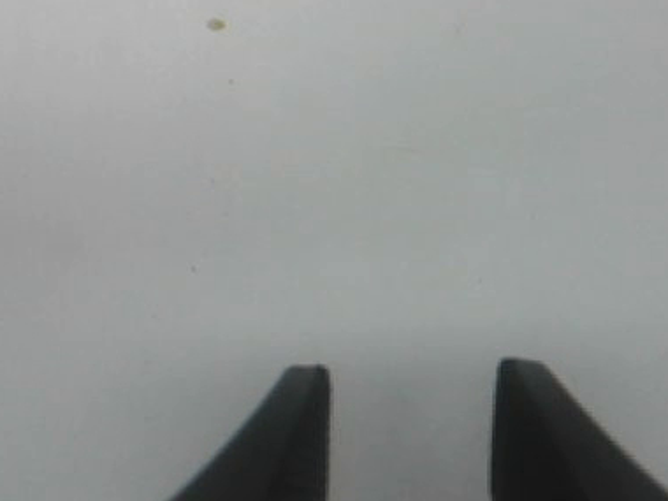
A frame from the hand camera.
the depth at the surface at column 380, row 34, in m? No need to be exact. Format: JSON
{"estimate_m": 0.23}

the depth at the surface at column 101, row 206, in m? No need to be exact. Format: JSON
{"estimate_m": 0.23}

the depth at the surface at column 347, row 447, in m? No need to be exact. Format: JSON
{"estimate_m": 0.24}

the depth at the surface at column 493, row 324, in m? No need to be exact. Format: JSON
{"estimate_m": 0.24}

